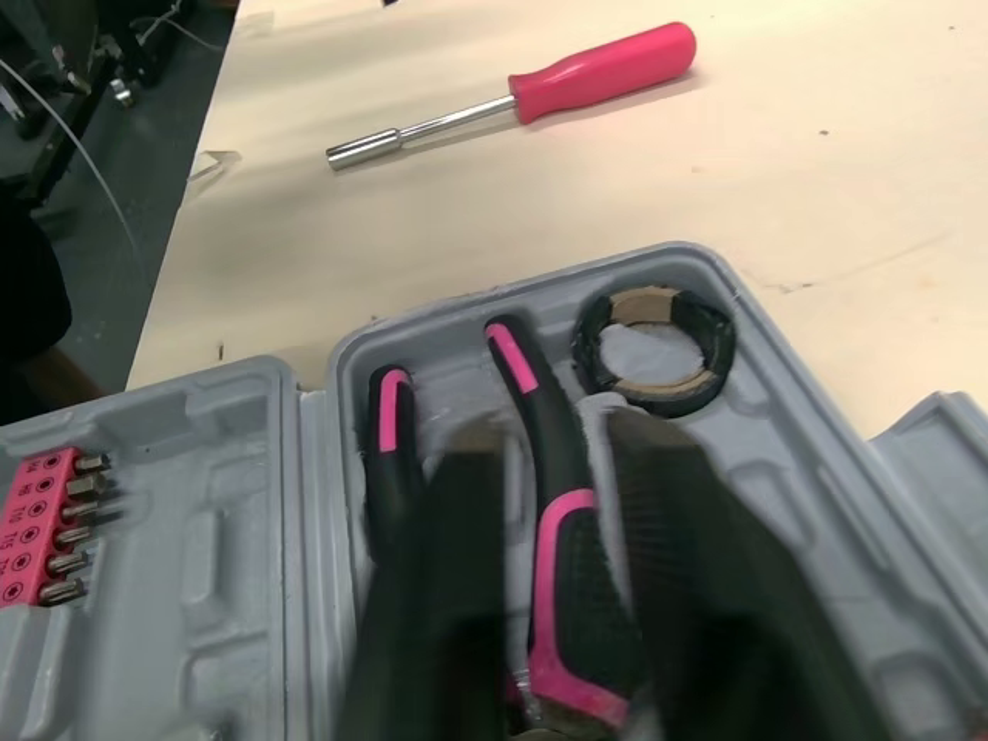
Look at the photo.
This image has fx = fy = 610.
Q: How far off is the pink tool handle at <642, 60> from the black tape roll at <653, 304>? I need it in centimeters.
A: 15.2 cm
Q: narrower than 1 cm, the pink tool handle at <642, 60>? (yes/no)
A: No
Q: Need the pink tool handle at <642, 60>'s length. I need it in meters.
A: 0.085 m
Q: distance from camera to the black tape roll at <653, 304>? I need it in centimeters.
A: 18.0 cm
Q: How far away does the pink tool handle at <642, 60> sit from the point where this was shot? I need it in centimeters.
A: 27.2 cm
